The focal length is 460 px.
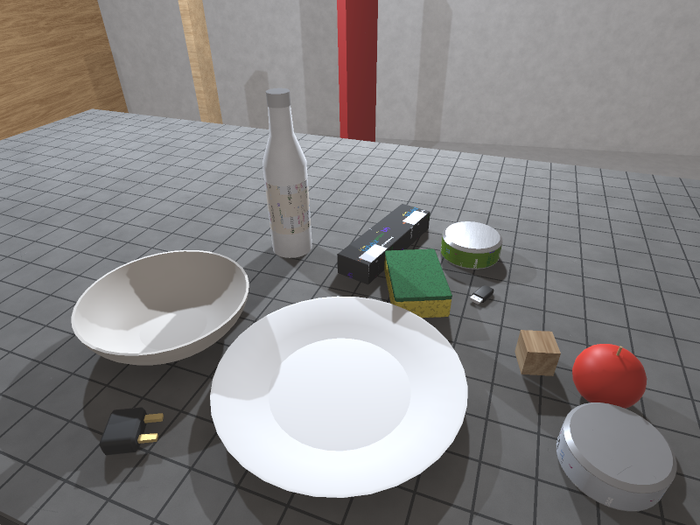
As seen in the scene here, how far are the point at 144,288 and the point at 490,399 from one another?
0.436 m

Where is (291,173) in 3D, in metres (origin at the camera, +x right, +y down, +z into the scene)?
(-0.077, -0.118, 0.610)

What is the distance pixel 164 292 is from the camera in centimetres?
59.6

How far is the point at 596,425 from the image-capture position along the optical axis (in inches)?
15.60

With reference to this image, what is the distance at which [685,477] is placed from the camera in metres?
0.393

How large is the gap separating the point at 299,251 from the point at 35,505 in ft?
1.357

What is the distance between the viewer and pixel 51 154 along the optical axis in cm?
104.7

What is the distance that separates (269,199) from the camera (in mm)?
640

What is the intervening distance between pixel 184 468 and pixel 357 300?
0.258 m

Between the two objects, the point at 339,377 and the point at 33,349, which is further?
the point at 33,349

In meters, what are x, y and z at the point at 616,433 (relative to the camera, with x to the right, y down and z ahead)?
(0.225, 0.145, 0.390)

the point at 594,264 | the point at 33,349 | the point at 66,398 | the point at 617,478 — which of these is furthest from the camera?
the point at 594,264

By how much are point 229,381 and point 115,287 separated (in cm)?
21.7

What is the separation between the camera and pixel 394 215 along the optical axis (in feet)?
2.357

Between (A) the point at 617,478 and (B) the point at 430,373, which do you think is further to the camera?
(B) the point at 430,373

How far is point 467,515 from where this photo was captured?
36.9cm

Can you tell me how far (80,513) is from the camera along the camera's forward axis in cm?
37.4
